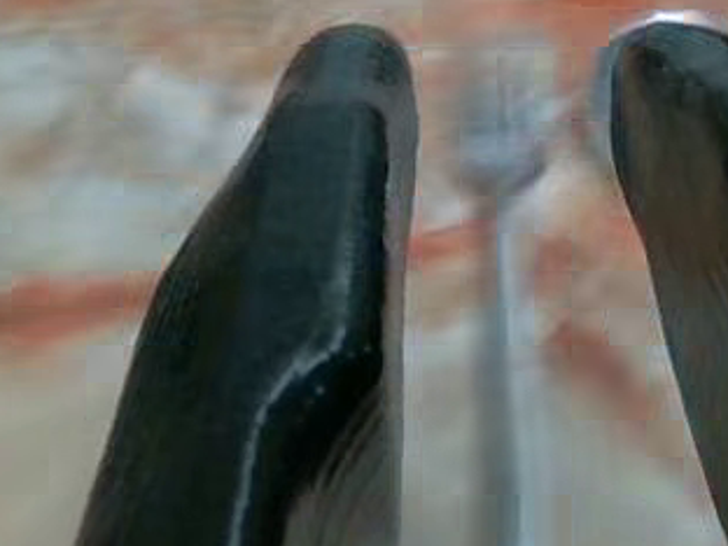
The depth at the spot at pixel [201, 71] is 273 millimetres.
Ranking the spot at pixel [8, 234] and the spot at pixel [402, 85] by depth, the farther comes out as the spot at pixel [8, 234].
In this image, the depth of the spot at pixel [542, 397] is roughly 158 millimetres.
Depth-wise, of the spot at pixel [89, 225] and the spot at pixel [243, 199], the nearer is the spot at pixel [243, 199].
Relative to the camera, the spot at pixel [33, 187] sits at a depth of 238 millimetres.
From the spot at pixel [33, 187] to the spot at pixel [402, 85] it is 172 millimetres.
The spot at pixel [243, 199] lies at a distance from the spot at pixel [201, 71] of about 215 millimetres.
